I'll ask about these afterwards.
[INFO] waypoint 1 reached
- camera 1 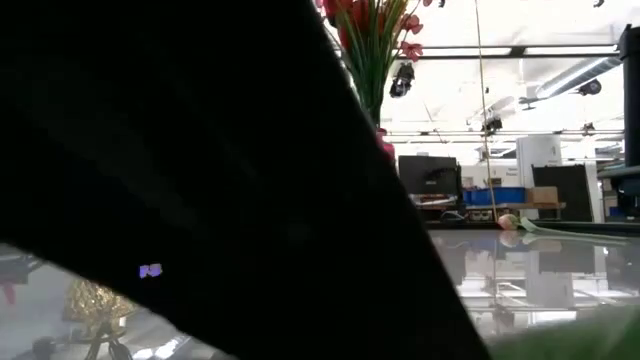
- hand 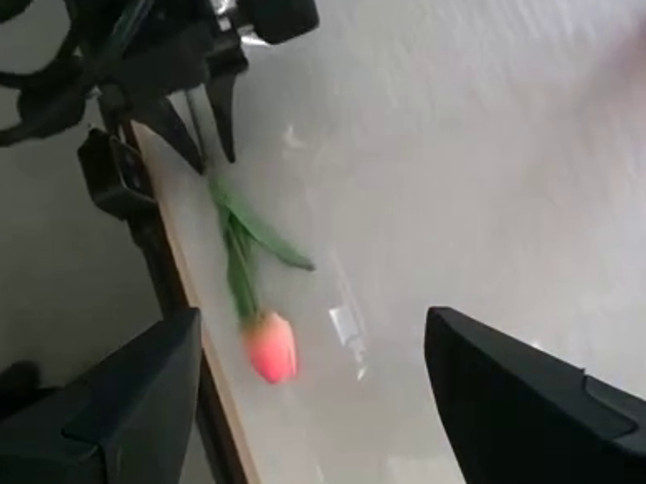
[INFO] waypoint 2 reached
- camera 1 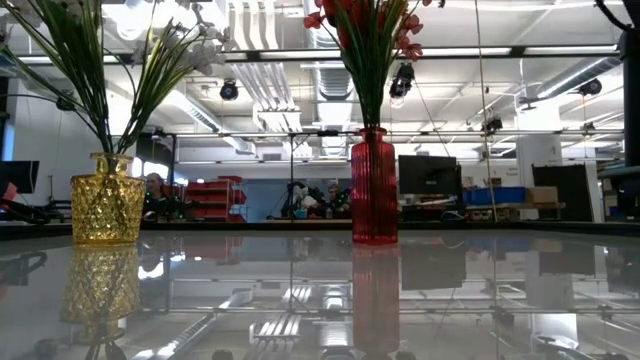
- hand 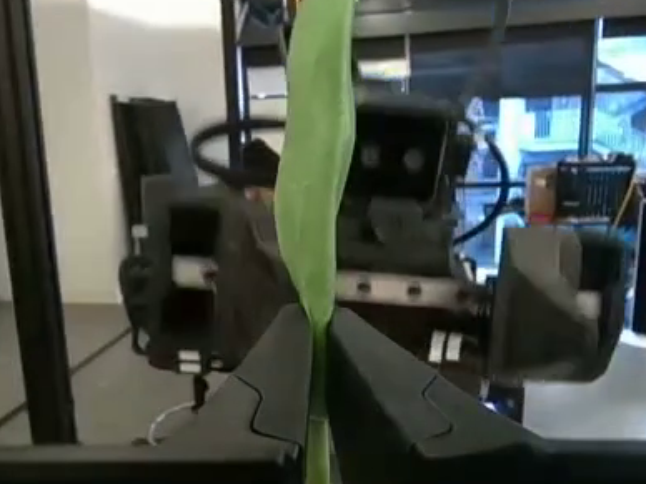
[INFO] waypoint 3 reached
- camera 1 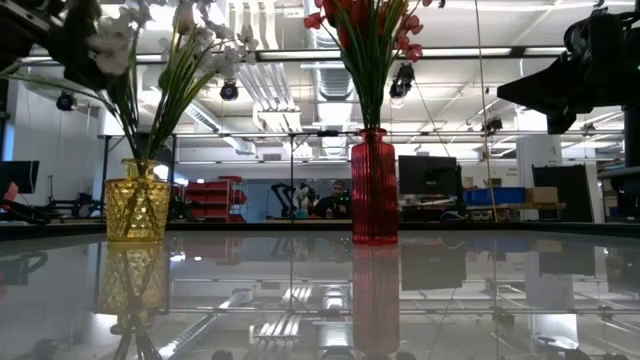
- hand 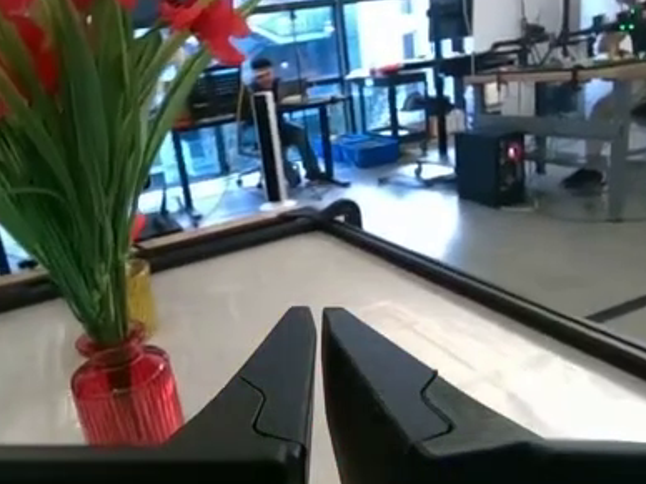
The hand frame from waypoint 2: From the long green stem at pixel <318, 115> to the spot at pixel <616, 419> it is 127.6 inches.
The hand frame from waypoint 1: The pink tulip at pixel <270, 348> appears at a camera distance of 13.6 inches.
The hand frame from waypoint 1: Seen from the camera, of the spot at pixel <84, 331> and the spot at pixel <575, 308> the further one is the spot at pixel <84, 331>.
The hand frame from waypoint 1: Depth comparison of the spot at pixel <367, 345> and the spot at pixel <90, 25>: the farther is the spot at pixel <367, 345>.
